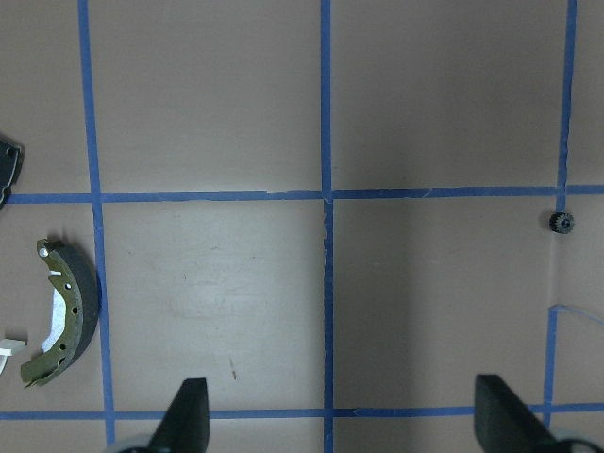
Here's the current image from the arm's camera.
Operator: How far is the spot at (x=513, y=390) to the spot at (x=348, y=122)?
[a] 34.3 centimetres [b] 49.6 centimetres
Robot: [a] 34.3 centimetres
Operator: Q: distance between the spot at (x=347, y=255) and the spot at (x=253, y=358)?
[a] 2.4 centimetres [b] 4.5 centimetres [c] 8.2 centimetres [d] 15.2 centimetres
Robot: [d] 15.2 centimetres
Operator: the camera and the spot at (x=64, y=305) more than 68 centimetres apart?
[a] Yes [b] No
Robot: [b] No
Operator: What is the depth value of the spot at (x=253, y=358)?
[a] 97.7 centimetres [b] 47.6 centimetres
Robot: [b] 47.6 centimetres
Operator: The spot at (x=462, y=20) is how far from the spot at (x=572, y=98)?
[a] 13.7 centimetres [b] 6.5 centimetres [c] 9.5 centimetres
Robot: [a] 13.7 centimetres
